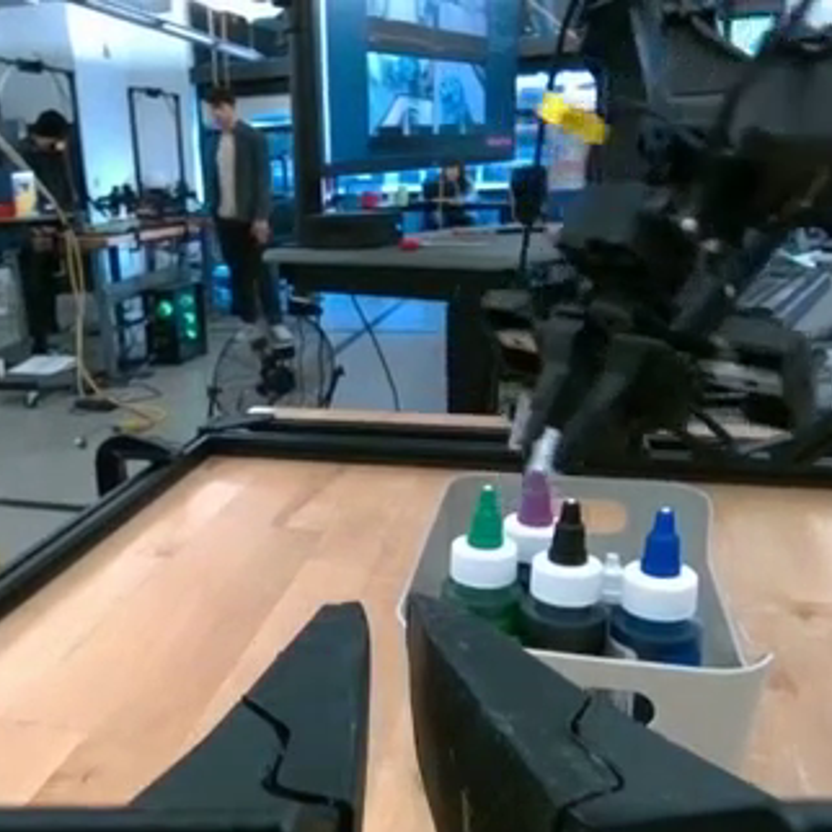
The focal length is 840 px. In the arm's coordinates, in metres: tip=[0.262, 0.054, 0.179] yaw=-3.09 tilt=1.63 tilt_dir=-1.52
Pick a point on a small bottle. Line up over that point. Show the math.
Small bottle: at (652, 624)
Spot straight below the gripper: below the image
Gap right in the image ≈ 0.120 m
Gap up in the image ≈ 0.189 m
Image right, in the arm's axes = (cos(yaw), sin(yaw)) = (cos(-3.09), sin(-3.09)) = (-0.999, -0.052)
Image up, in the arm's axes = (-sin(yaw), cos(yaw)) = (0.052, -0.999)
Move = gap right × image right + gap up × image up = 0.120 × (-0.999, -0.052) + 0.189 × (0.052, -0.999) = (-0.110, -0.195) m
Target = tip + move = (0.262, 0.054) + (-0.110, -0.195) = (0.152, -0.141) m
Length of the move = √((-0.110)² + (-0.195)²) = 0.224 m
Lined up already (within 0.02 m)? 0.224 ≥ 0.02, so no
